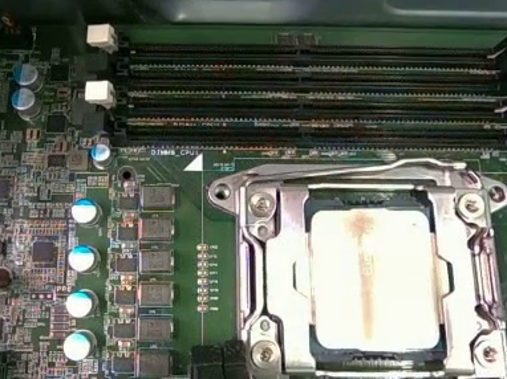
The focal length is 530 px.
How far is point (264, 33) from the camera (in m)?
0.190
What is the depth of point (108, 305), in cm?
16.7
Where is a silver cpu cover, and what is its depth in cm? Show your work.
Position in the image: (370, 301)
Edges: (238, 287), (497, 278)
Size in pixels = sqrt((497 - 238)^2 + (287 - 278)^2) = 259 px
Real size: about 8.3 cm
Distance = focal length * real size / size in pixels = 530 * 8.3 / 259 = 17.0 cm
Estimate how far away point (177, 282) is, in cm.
16.9
